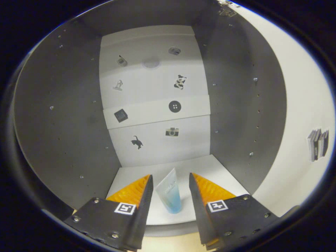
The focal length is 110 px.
Depth comparison of the spot at pixel x=211, y=140 and the spot at pixel x=235, y=128: the farther is the spot at pixel x=211, y=140.
Taking depth into account, the white back panel at x=154, y=84 and the spot at pixel x=220, y=117 are 226 mm apart.
The distance separating the spot at pixel x=235, y=128 and the white floor at x=210, y=168 is roughly 156 mm.
Measured in 3D, the distance from the spot at pixel x=137, y=175 to the spot at pixel x=167, y=93 is 305 mm.
The camera is separated from the spot at pixel x=164, y=64 by 323 mm.
The distance from the camera to the spot at pixel x=137, y=175 is 309 mm.
Relative to the camera, the white back panel at x=154, y=84 sits at a depth of 334 mm.
